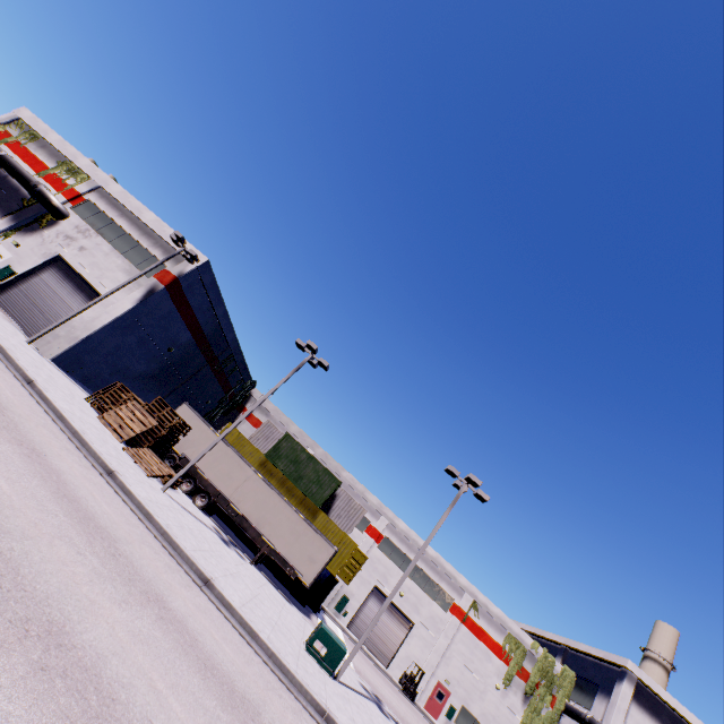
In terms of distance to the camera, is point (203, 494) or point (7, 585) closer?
point (7, 585)

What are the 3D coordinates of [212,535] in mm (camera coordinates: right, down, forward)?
(-7272, 8425, 17562)

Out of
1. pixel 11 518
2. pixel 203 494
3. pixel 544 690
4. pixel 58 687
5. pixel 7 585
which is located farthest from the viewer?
pixel 544 690

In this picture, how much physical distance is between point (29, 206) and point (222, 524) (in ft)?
86.1

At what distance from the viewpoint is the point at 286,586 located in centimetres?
2552

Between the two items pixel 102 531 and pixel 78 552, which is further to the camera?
pixel 102 531

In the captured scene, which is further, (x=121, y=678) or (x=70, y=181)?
(x=70, y=181)

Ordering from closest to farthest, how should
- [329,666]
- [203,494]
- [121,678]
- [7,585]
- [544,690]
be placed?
[7,585]
[121,678]
[329,666]
[203,494]
[544,690]

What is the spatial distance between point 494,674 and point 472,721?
413 cm

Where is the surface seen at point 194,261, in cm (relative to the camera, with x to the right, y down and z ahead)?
(-1115, -665, 2403)

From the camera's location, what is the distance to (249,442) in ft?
101

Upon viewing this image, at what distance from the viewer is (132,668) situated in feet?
18.2

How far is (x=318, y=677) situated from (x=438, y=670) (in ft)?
95.5

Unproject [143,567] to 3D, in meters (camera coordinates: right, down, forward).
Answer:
(-5.35, 5.02, 8.85)

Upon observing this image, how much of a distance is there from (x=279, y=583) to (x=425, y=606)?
18.4m

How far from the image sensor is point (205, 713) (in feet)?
20.1

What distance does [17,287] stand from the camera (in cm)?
2288

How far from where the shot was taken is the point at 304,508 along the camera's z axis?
95.0 feet

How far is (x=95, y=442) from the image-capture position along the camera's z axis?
44.8 feet

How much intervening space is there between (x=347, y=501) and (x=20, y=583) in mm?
28375

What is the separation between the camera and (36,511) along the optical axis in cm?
695

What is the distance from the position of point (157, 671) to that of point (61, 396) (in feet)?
45.1

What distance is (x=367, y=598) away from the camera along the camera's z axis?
118 ft
